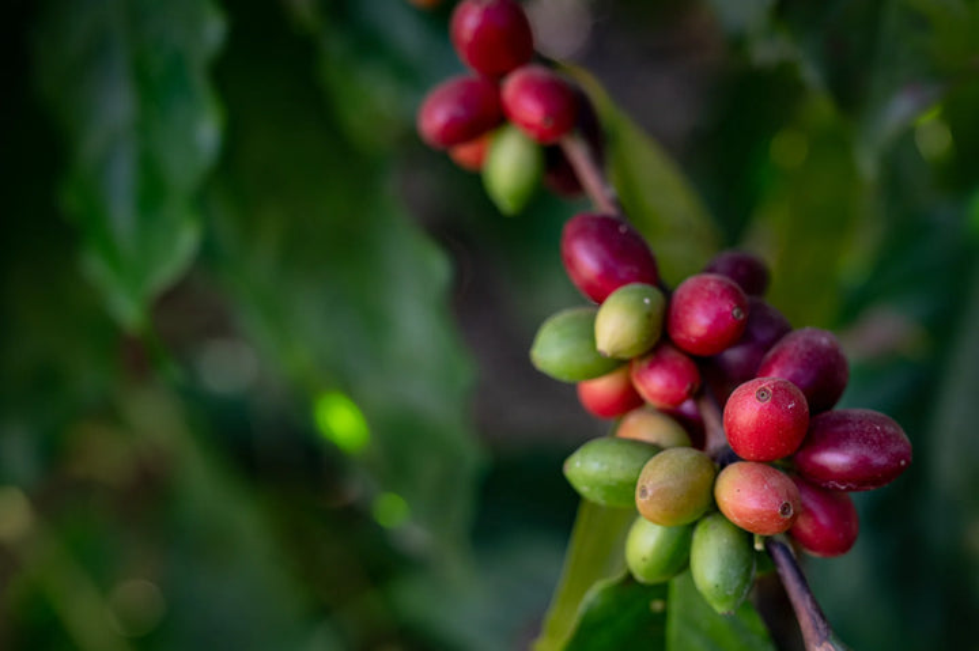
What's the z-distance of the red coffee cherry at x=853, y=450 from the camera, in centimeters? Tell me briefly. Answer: Estimated at 16.1 cm.
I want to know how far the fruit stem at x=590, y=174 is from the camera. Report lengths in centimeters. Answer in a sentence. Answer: The fruit stem at x=590, y=174 sits about 19.7 cm away.
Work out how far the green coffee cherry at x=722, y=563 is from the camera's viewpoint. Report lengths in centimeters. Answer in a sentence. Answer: It's 16.1 cm away.
